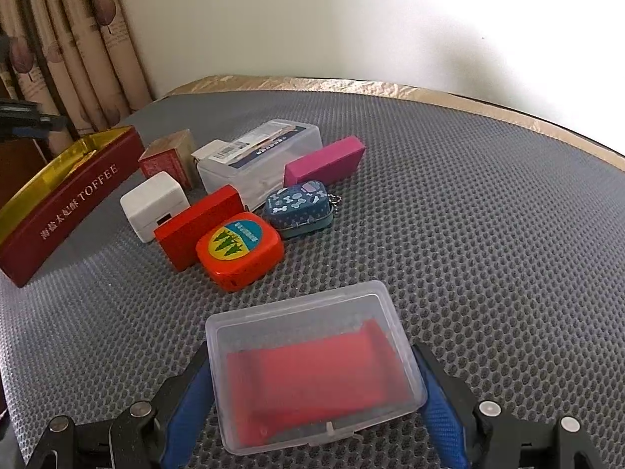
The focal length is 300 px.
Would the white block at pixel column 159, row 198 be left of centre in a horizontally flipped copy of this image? No.
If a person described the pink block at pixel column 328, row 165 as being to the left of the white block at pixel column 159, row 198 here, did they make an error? Yes.
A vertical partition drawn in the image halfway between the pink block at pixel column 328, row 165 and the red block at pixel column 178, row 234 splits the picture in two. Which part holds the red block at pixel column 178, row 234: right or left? Left.
